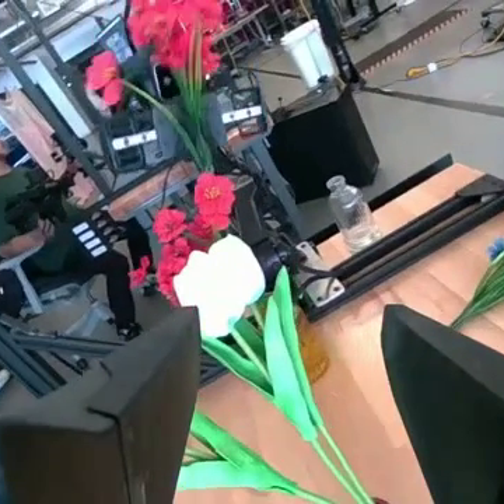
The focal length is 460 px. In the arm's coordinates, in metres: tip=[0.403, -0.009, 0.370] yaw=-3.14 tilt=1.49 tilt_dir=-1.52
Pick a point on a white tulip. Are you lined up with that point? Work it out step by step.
White tulip: at (220, 282)
Where the gripper would land if lowered vertically: below the image
Error right in the image: about -0.059 m
Error up in the image: about 0.138 m
Image right, in the arm's axes = (cos(yaw), sin(yaw)) = (cos(-3.14), sin(-3.14)) = (-1.000, -0.002)
Image up, in the arm's axes = (-sin(yaw), cos(yaw)) = (0.002, -1.000)
Move = error right * image right + error up * image up = -0.059 * (-1.000, -0.002) + 0.138 * (0.002, -1.000) = (0.059, -0.138) m
Goal = tip + move = (0.403, -0.009) + (0.059, -0.138) = (0.462, -0.147) m
Length of the move = sqrt(0.059^2 + (-0.138)^2) = 0.150 m
Lined up (within 0.02 m)? 0.150 >= 0.02, so no
